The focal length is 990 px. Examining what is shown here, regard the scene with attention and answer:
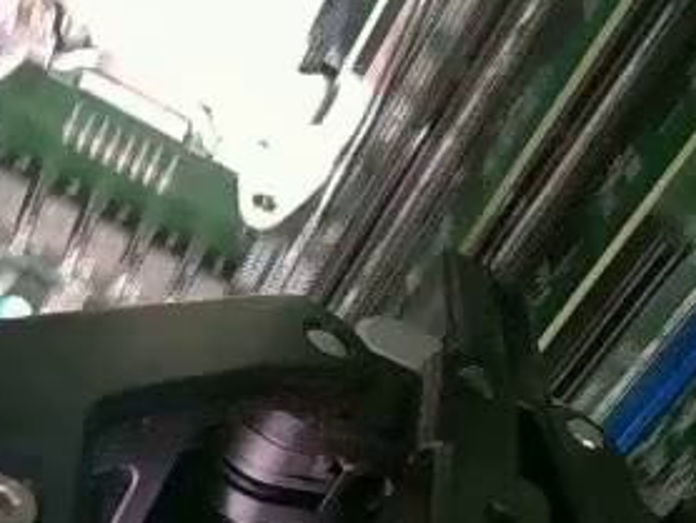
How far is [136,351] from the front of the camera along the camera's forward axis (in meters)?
0.097

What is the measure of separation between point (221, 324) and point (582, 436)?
0.049 meters

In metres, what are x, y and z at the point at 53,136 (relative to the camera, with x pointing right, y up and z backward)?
(-0.054, 0.023, -0.190)

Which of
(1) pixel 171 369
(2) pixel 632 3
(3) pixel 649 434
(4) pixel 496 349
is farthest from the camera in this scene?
(3) pixel 649 434

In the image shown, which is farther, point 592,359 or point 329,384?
point 592,359

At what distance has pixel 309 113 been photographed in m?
0.180

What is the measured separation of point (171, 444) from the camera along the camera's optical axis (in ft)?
0.327

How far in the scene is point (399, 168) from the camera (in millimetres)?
185

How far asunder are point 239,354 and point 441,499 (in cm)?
2.7

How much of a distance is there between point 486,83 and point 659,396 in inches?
2.78

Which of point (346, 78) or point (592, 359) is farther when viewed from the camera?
point (592, 359)

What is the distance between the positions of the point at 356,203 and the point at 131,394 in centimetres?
10.3

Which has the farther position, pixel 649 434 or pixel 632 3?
pixel 649 434

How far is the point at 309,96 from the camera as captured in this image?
178 mm

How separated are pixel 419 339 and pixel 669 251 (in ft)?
0.231

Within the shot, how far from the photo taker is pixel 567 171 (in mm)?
181

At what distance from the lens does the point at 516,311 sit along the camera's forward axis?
155 millimetres

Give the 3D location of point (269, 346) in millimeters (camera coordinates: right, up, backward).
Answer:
(-9, -9, -109)

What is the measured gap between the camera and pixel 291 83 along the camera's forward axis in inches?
6.97

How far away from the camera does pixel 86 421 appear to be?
0.085 metres

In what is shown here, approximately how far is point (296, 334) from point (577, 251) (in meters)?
0.088

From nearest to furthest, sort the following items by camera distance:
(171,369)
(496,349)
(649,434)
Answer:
1. (171,369)
2. (496,349)
3. (649,434)

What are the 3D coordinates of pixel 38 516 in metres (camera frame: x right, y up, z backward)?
(-0.023, -0.019, -0.072)
